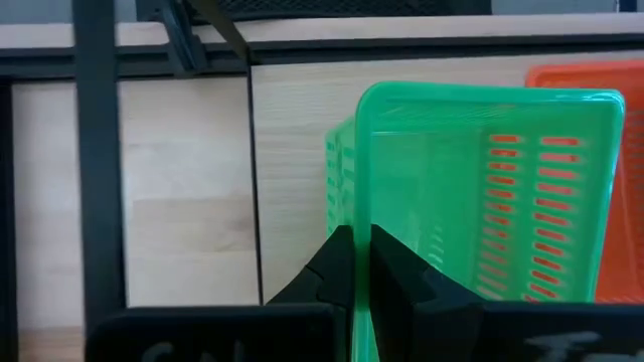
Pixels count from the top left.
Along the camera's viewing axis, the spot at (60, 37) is 24 centimetres out.
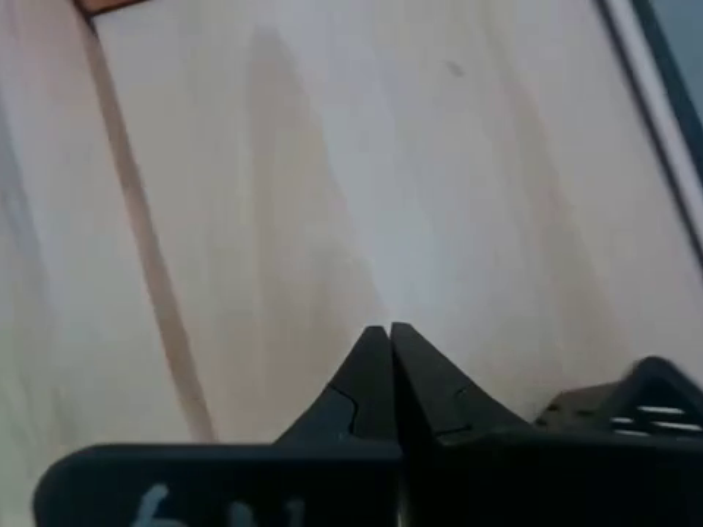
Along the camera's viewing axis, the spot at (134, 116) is 17 centimetres out.
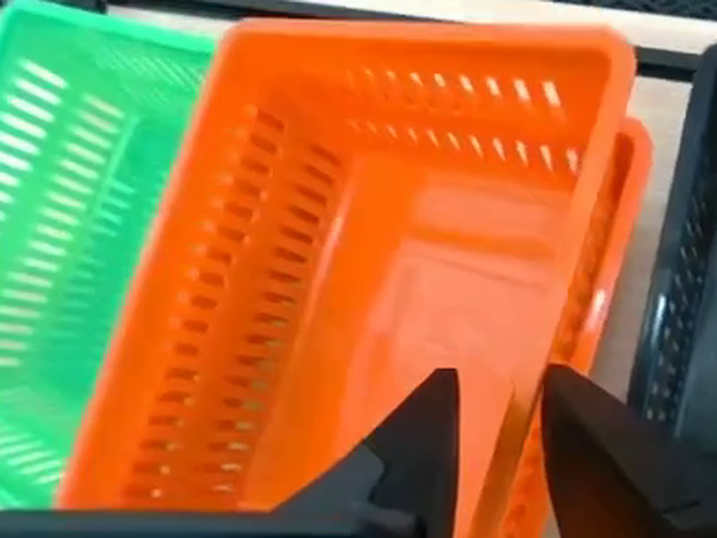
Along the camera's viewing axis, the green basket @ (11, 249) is 26 centimetres out.
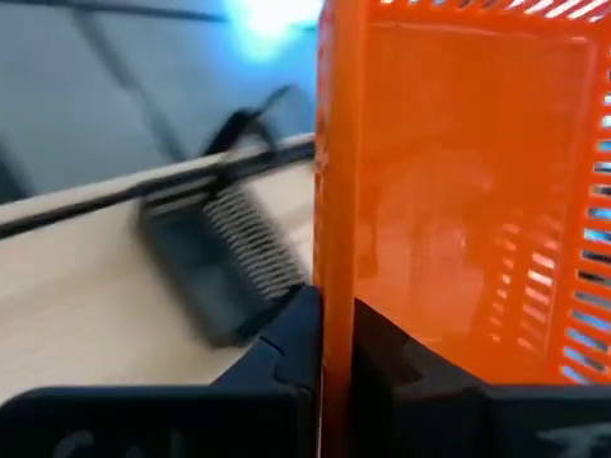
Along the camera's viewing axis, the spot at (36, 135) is 137 centimetres out.
